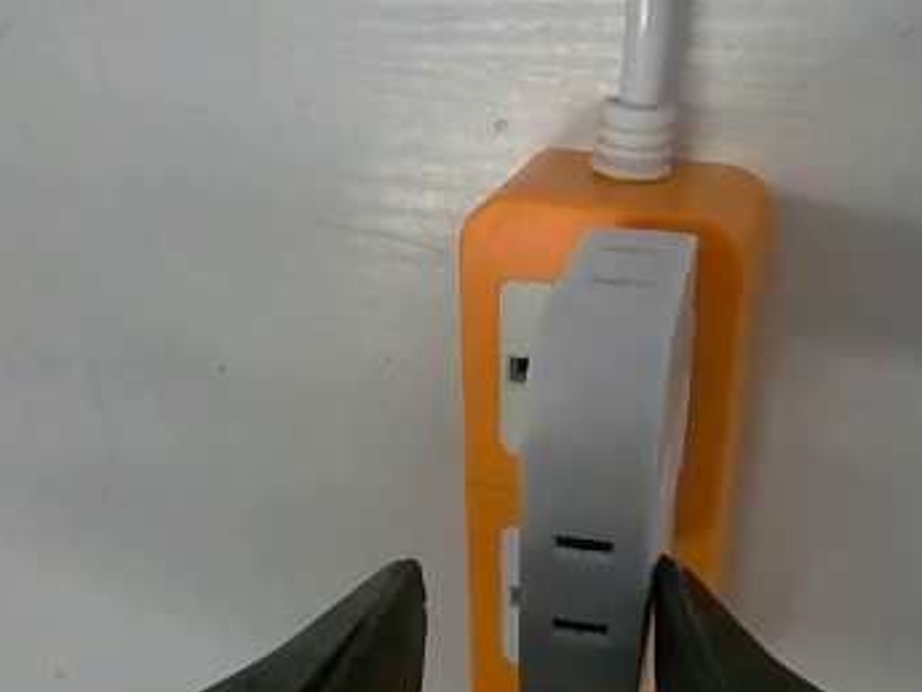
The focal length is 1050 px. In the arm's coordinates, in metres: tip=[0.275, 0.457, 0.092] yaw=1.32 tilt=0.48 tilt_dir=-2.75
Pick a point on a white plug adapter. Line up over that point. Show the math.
White plug adapter: at (599, 490)
Spot straight below the gripper: (533, 589)
Error right in the picture ≈ 0.011 m
Error up in the picture ≈ 0.019 m
Picture right, in the arm's axes = (cos(yaw), sin(yaw)) = (cos(1.32), sin(1.32)) = (0.248, 0.969)
Picture up, in the arm's axes = (-sin(yaw), cos(yaw)) = (-0.969, 0.248)
Move = error right × picture right + error up × picture up = 0.011 × (0.248, 0.969) + 0.019 × (-0.969, 0.248) = (-0.016, 0.015) m
Target = tip + move = (0.275, 0.457) + (-0.016, 0.015) = (0.259, 0.472) m
Length of the move = √((-0.016)² + 0.015²) = 0.022 m
Lined up before moving (within 0.02 m)? 0.022 ≥ 0.02, so no
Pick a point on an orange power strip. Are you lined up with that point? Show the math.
Orange power strip: at (722, 332)
Spot straight below the gripper: (533, 589)
Error right in the picture ≈ 0.017 m
Error up in the picture ≈ 0.025 m
Picture right, in the arm's axes = (cos(yaw), sin(yaw)) = (cos(1.32), sin(1.32)) = (0.248, 0.969)
Picture up, in the arm's axes = (-sin(yaw), cos(yaw)) = (-0.969, 0.248)
Move = error right × picture right + error up × picture up = 0.017 × (0.248, 0.969) + 0.025 × (-0.969, 0.248) = (-0.020, 0.023) m
Target = tip + move = (0.275, 0.457) + (-0.020, 0.023) = (0.255, 0.480) m
Length of the move = √((-0.020)² + 0.023²) = 0.030 m
Lined up (within 0.02 m)? 0.030 ≥ 0.02, so no
